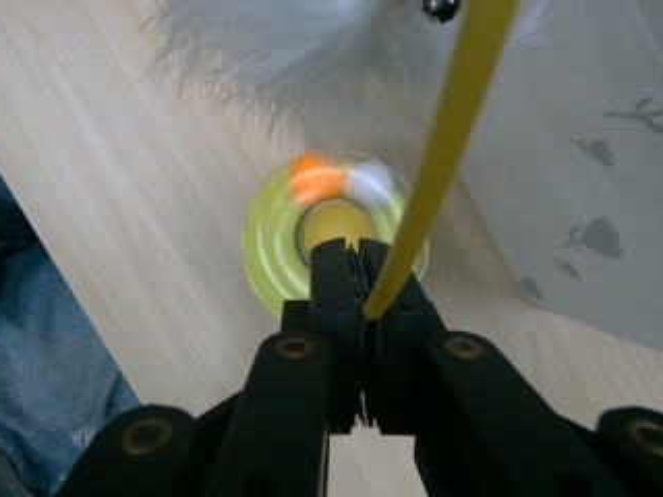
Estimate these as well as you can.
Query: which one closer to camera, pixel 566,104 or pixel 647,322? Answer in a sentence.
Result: Pixel 566,104 is closer.
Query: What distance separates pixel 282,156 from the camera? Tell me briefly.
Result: Estimated at 11.7 inches.
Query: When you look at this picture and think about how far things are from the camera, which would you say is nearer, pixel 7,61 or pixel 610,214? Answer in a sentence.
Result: Pixel 610,214 is closer.
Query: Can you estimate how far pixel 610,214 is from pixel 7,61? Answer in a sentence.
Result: That's roughly 14.0 inches.
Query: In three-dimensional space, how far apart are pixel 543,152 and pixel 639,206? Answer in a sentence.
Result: My estimate is 1.8 inches.
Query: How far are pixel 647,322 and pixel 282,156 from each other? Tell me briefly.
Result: Looks like 8.5 inches.
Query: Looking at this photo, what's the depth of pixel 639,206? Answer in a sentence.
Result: I'd estimate 6.5 inches.
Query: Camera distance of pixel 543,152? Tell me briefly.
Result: 7.9 inches, roughly.
